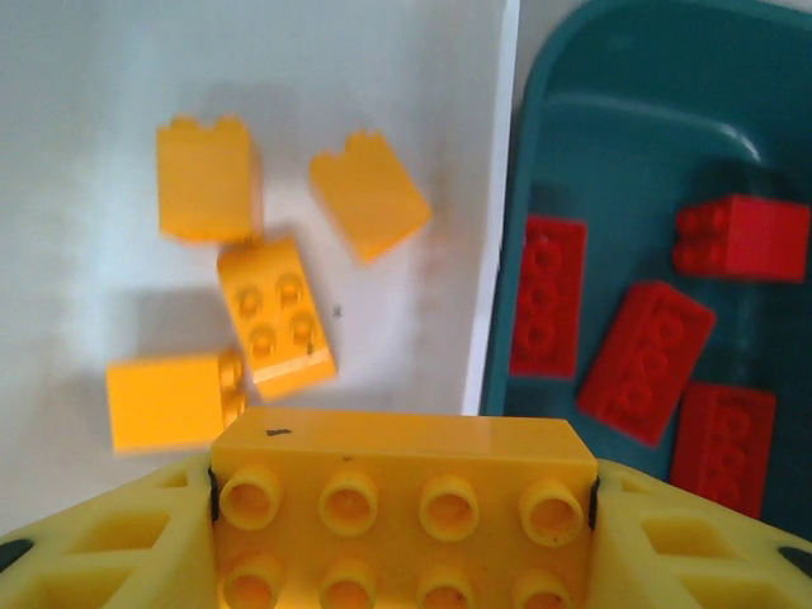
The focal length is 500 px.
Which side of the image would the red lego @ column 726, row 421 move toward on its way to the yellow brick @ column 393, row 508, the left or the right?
left
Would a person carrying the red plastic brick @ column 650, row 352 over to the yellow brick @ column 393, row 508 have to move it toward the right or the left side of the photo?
left
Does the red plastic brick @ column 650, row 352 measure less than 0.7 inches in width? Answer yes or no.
no
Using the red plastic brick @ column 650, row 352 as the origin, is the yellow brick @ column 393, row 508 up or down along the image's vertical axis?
down
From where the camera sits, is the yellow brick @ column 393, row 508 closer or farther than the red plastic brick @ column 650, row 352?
closer
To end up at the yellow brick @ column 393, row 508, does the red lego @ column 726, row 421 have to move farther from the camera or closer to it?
closer
